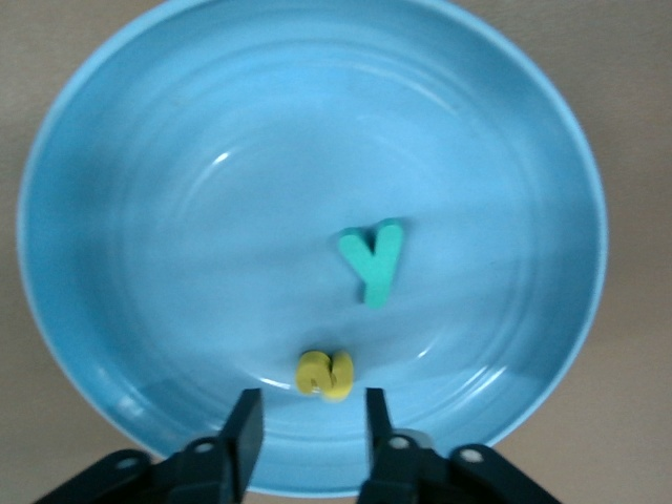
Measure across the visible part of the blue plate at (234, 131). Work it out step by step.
Real size ≈ 19.0 cm
Edges: (20, 248), (605, 248)
Size in pixels = 605 − 20 = 585 px
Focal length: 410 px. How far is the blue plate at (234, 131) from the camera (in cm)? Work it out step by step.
Distance from the camera = focal length × real size / size in pixels = 410 × 19.0 / 585 = 13.3 cm
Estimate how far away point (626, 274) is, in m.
0.167
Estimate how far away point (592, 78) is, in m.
0.136
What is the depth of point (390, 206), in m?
0.147
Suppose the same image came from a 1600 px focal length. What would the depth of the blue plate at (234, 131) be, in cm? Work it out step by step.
Distance from the camera = focal length × real size / size in pixels = 1600 × 19.0 / 585 = 52.0 cm
